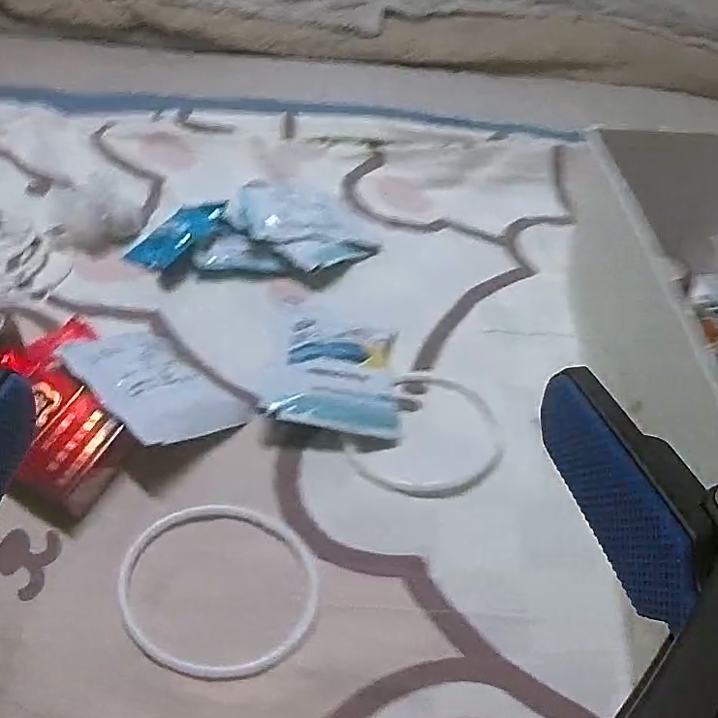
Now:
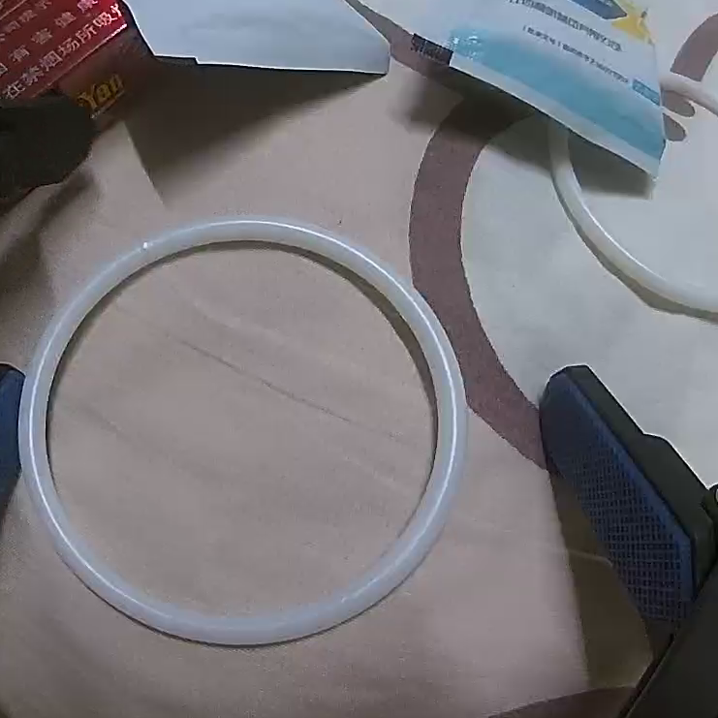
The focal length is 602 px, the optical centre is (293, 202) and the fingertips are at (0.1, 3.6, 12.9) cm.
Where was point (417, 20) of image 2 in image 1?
[258, 387]
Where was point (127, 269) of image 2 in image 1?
[148, 537]
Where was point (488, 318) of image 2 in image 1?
[322, 521]
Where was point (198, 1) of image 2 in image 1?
[151, 409]
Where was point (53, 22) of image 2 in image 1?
[82, 427]
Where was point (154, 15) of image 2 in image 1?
[133, 420]
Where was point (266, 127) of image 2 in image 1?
[195, 462]
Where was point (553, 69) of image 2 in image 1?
[330, 404]
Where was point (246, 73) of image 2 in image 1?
[184, 442]
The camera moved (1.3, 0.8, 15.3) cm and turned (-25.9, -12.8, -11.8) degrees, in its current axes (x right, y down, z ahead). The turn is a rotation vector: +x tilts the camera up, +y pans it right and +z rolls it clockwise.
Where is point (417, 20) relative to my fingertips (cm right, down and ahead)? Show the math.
Same point in image 1: (258, 387)
Lens distortion: too large to triangulate
Depth by eye ≈ 16.6 cm
Right of the camera ≈ 3.6 cm
Down from the camera ≈ -5.3 cm
Offset = (right, down, depth) − fingertips = (3.6, -5.3, 16.6) − (0.1, 3.6, 12.9) = (3.5, -8.9, 3.7) cm
Between the fingers? no
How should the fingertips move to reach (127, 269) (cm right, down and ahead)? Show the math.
Same point in image 1: (148, 537)
Lens distortion: too large to triangulate
Depth by eye ≈ 12.0 cm
Right of the camera = (x − centre x) × depth ÷ focal length = (127 − 293) × 12.0 ÷ 602 = -3.3 cm
Down from the camera = (y − centre y) × depth ÷ focal length = (269 − 202) × 12.0 ÷ 602 = 1.3 cm
Offset = (right, down, depth) − fingertips = (-3.3, 1.3, 12.0) − (0.1, 3.6, 12.9) = (-3.4, -2.3, -0.9) cm
Between the fingers? no
